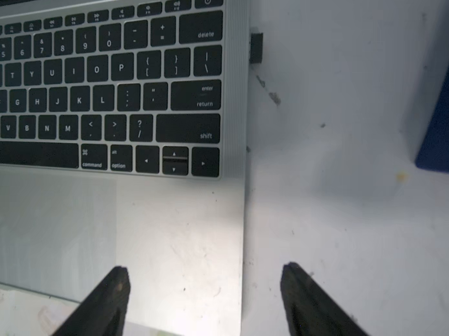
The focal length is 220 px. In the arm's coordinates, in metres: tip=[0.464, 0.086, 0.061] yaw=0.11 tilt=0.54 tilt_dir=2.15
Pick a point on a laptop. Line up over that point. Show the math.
Laptop: pixel (178, 233)
Spot straight below the gripper: (218, 236)
Offset right in the picture ≈ -0.026 m
Offset up in the picture ≈ -0.001 m
Picture right, in the arm's axes = (cos(yaw), sin(yaw)) = (cos(0.11), sin(0.11)) = (0.994, 0.110)
Picture up, in the arm's axes = (-sin(yaw), cos(yaw)) = (-0.110, 0.994)
Move = offset right × picture right + offset up × picture up = -0.026 × (0.994, 0.110) + (-0.001) × (-0.110, 0.994) = (-0.026, -0.004) m
Goal = tip + move = (0.464, 0.086) + (-0.026, -0.004) = (0.438, 0.082) m
Distance to move = √((-0.026)² + (-0.004)²) = 0.026 m
Lined up before the move (within 0.02 m)? 0.026 ≥ 0.02, so no
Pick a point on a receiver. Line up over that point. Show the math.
Receiver: pixel (256, 48)
Spot straight below the gripper: (218, 236)
Offset right in the picture ≈ 0.023 m
Offset up in the picture ≈ 0.106 m
Picture right, in the arm's axes = (cos(yaw), sin(yaw)) = (cos(0.11), sin(0.11)) = (0.994, 0.110)
Picture up, in the arm's axes = (-sin(yaw), cos(yaw)) = (-0.110, 0.994)
Move = offset right × picture right + offset up × picture up = 0.023 × (0.994, 0.110) + 0.106 × (-0.110, 0.994) = (0.011, 0.108) m
Goal = tip + move = (0.464, 0.086) + (0.011, 0.108) = (0.475, 0.194) m
Distance to move = √(0.011² + 0.108²) = 0.109 m
Lined up before the move (within 0.02 m)? 0.109 ≥ 0.02, so no
